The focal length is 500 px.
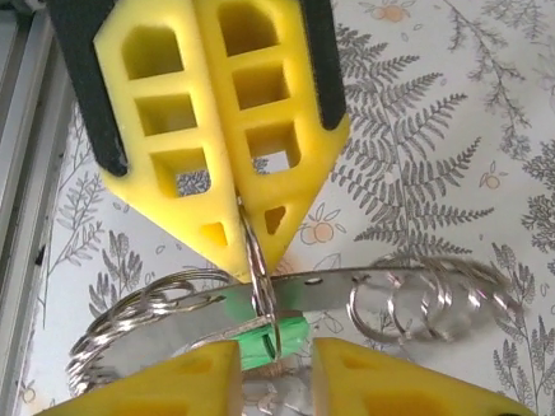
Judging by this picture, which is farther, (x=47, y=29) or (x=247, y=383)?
(x=47, y=29)

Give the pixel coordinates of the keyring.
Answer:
(395, 279)

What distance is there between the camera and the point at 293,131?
0.101m

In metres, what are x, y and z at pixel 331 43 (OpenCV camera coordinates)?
(0.011, -0.032, 0.096)

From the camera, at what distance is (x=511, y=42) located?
309 millimetres

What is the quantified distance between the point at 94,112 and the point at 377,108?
222mm

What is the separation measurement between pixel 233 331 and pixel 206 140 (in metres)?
0.054

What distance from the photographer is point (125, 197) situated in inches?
3.91

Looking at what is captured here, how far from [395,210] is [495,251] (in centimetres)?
5.6

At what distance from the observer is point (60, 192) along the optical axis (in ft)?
0.882

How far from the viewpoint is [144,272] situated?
0.256 m

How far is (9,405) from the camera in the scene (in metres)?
0.243

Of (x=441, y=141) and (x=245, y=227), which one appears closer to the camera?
(x=245, y=227)

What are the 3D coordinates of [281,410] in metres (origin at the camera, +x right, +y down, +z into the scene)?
(0.002, 0.093, 0.236)

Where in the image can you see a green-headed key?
(278, 330)

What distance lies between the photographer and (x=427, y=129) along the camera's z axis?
0.942 feet

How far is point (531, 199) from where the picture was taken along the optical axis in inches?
10.79

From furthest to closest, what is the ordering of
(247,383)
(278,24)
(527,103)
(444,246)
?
(527,103)
(444,246)
(247,383)
(278,24)

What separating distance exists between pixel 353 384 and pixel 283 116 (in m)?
0.051
